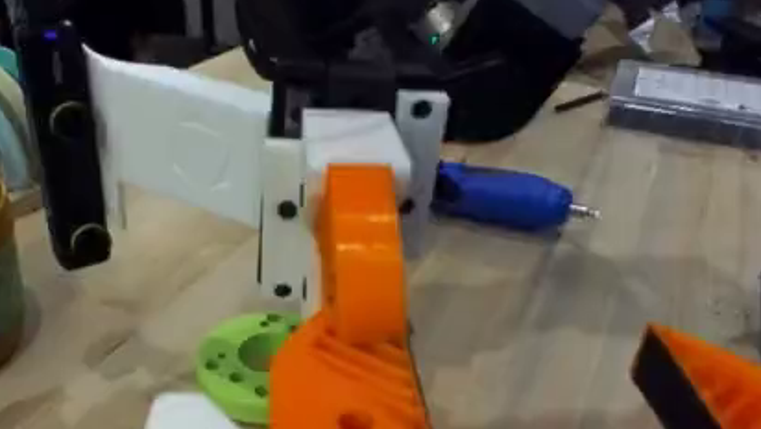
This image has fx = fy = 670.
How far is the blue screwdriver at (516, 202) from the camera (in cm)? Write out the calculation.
Physical size ~ 4.8 cm
Endpoints: (511, 228), (523, 172)
Apparent size = sqrt((523 - 511)**2 + (228 - 172)**2) = 57 px
Depth = focal length * physical size / apparent size = 670 * 4.8 / 57 = 56.4 cm
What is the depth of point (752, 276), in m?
0.535
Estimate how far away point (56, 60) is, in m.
0.290
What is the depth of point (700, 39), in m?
1.239
